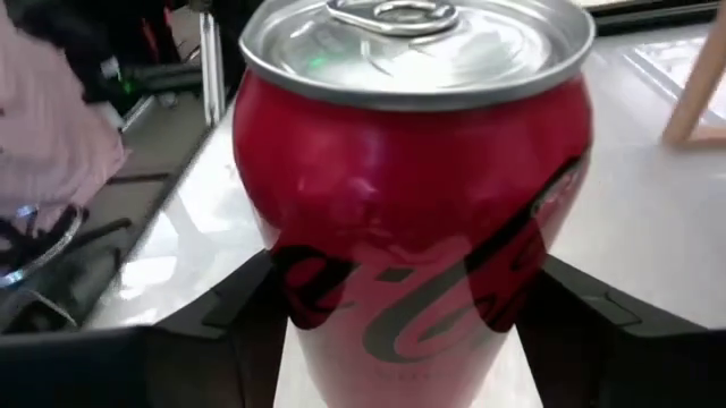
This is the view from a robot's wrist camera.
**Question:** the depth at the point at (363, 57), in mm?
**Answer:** 64 mm

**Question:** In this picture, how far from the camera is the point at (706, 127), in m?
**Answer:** 0.316 m

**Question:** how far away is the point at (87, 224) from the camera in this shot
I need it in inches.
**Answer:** 13.5 in

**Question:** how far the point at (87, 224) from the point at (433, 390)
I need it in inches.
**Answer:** 14.8 in

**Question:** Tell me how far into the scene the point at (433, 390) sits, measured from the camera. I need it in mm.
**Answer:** 93 mm

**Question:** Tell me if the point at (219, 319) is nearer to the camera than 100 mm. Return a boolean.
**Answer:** true

